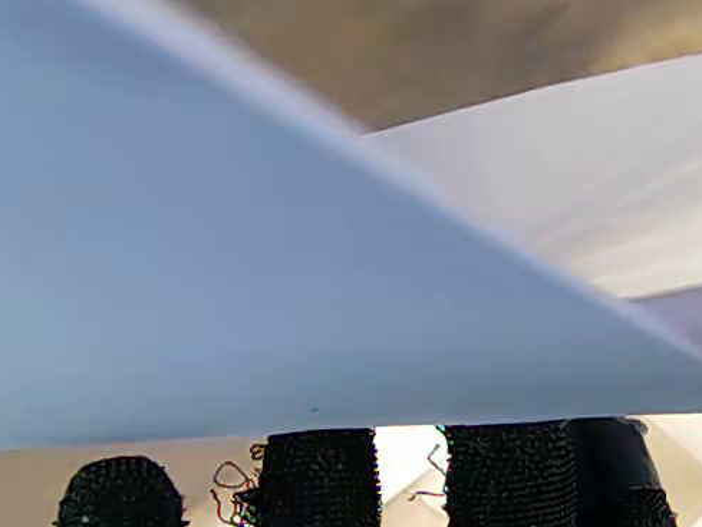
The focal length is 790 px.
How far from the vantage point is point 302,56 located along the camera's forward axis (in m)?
0.233

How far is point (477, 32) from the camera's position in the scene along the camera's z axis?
267 mm

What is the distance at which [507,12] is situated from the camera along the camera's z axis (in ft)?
0.877

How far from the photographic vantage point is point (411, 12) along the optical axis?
24.3 cm

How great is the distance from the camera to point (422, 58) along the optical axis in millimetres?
260

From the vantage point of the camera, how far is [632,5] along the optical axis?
303 mm

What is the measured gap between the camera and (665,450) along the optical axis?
397 mm

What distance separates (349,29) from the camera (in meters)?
0.236

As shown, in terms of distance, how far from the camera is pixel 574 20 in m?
0.291
